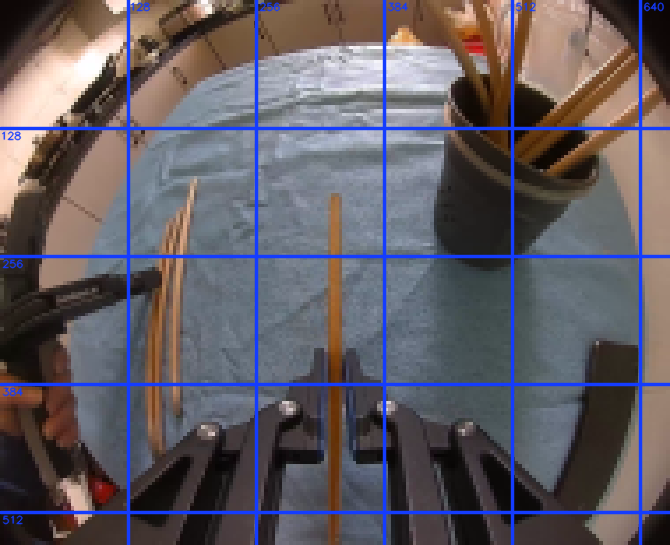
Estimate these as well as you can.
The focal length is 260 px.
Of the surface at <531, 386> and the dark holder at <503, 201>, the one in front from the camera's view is the dark holder at <503, 201>.
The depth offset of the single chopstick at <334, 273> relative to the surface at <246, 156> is -4 inches.
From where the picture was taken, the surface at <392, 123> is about 8 inches away.
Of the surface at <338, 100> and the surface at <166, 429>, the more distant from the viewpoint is the surface at <338, 100>.
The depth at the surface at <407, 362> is 6 inches.
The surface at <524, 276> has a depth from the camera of 6 inches.
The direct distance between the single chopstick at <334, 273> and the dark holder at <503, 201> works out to 4 inches.
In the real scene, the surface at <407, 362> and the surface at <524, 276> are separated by 4 inches, point to point.
